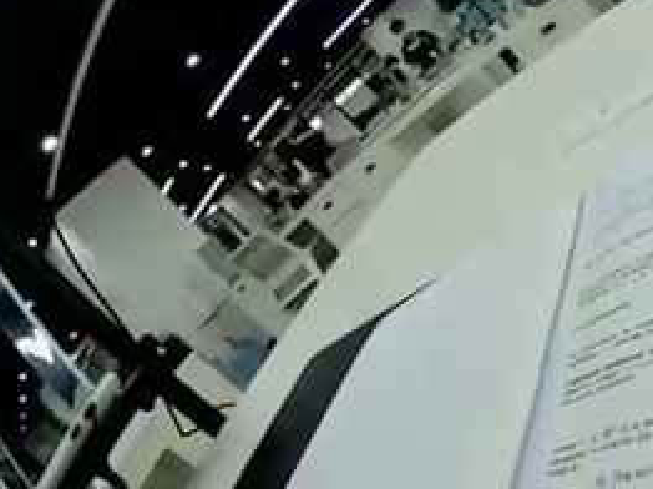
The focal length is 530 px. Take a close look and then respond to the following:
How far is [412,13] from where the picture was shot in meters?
5.369

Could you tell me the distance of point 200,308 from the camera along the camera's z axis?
4391 millimetres

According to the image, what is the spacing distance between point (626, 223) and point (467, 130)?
2.110ft

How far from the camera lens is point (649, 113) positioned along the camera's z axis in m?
0.278

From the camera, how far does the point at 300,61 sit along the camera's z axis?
5.700 meters

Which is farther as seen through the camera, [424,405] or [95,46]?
[95,46]

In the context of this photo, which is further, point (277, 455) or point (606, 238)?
point (277, 455)

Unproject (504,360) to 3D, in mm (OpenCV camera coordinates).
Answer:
(66, 43, 185)

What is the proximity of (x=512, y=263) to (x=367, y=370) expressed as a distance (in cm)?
11.6

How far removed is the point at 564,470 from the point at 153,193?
5.113 metres

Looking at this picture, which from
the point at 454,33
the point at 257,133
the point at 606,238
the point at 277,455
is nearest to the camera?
the point at 606,238

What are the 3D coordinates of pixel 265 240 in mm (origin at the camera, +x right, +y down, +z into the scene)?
(-385, -30, 3321)

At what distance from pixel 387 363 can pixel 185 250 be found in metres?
4.529

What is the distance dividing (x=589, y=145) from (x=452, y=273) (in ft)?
0.422

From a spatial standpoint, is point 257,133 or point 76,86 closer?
point 76,86

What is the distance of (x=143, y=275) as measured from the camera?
4.408m

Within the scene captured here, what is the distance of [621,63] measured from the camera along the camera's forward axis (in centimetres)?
42.5

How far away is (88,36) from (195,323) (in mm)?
2459

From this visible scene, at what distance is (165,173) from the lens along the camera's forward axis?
5.517 meters

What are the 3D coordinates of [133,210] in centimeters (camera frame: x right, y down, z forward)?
(-181.0, -36.5, 471.6)

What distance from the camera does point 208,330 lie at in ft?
14.058

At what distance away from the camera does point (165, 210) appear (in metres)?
4.821

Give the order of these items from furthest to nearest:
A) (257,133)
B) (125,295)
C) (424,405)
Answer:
(257,133), (125,295), (424,405)
